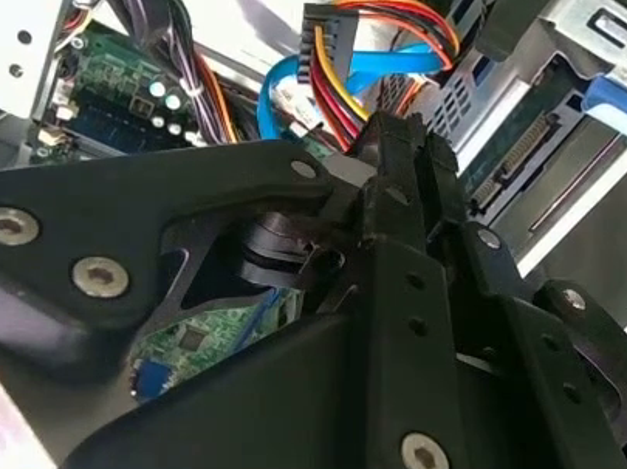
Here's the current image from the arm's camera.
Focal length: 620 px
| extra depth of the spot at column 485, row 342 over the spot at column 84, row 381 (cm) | 2.8 |
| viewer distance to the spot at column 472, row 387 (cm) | 9.0 |
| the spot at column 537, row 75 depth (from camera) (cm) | 17.0 |
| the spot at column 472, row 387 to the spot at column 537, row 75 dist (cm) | 11.3 |
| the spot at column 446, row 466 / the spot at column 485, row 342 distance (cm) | 3.8 |
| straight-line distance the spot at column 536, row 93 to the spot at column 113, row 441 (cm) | 15.2 |
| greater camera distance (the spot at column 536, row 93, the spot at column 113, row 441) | spot at column 536, row 93 |
